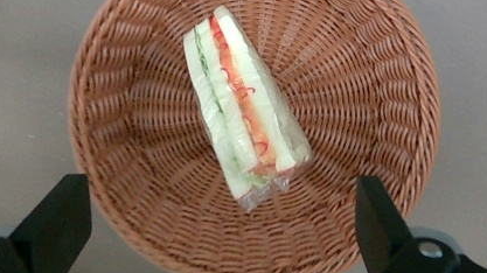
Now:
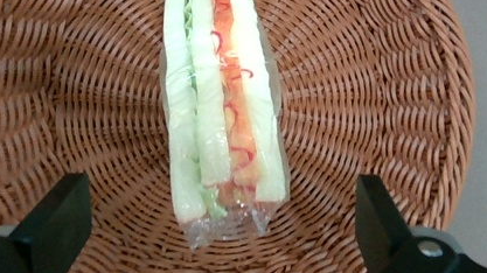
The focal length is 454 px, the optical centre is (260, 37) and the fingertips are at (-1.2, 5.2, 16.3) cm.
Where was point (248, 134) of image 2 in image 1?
[260, 132]
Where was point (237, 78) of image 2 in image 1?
[245, 96]
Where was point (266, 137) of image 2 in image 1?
[271, 130]
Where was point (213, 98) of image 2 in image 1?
[233, 115]
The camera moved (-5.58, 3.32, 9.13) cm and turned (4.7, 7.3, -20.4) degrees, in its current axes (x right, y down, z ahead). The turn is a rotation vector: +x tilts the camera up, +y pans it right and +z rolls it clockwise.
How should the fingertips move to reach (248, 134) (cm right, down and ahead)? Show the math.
In image 1: (260, 132)
Lens distortion: small
Corrected for the turn = (260, 132) rotated by (-4.7, -7.3, 20.4) degrees = (161, 156)
Shift in x = 161 − 248 = -87 px
Pixels from centre = 161 − 260 = -99 px
Depth = (focal length × move right − pixels from centre × move ahead) / shift = (454 × (-5.58) − (-99) × 9.13) / (-87) = (-2533.32 − (-903.87)) / (-87) = -1629.45 / (-87) = 18.7 cm
Right of the camera = (x − centre x) × depth / focal length = (248 − 260) × 18.7 / 454 = -0.5 cm
Down from the camera = (y − centre y) × depth / focal length = (134 − 37) × 18.7 / 454 = 4.0 cm
From the fingertips = (right, down, depth) − fingertips = (-0.5, 4.0, 18.7) − (-1.2, 5.2, 16.3) = (0.7, -1.2, 2.4) cm
Between the fingers? no
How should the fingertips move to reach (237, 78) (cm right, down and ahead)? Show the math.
In image 1: (245, 96)
Lens distortion: small
Corrected for the turn = (245, 96) rotated by (-4.7, -7.3, 20.4) degrees = (160, 115)
Shift in x = 160 − 237 = -77 px
Pixels from centre = 160 − 260 = -100 px
Depth = (focal length × move right − pixels from centre × move ahead) / shift = (454 × (-5.58) − (-100) × 9.13) / (-77) = (-2533.32 − (-913)) / (-77) = -1620.32 / (-77) = 21.0 cm
Right of the camera = (x − centre x) × depth / focal length = (237 − 260) × 21.0 / 454 = -1.1 cm
Down from the camera = (y − centre y) × depth / focal length = (78 − 37) × 21.0 / 454 = 1.9 cm
From the fingertips = (right, down, depth) − fingertips = (-1.1, 1.9, 21.0) − (-1.2, 5.2, 16.3) = (0.1, -3.3, 4.7) cm
Between the fingers? no
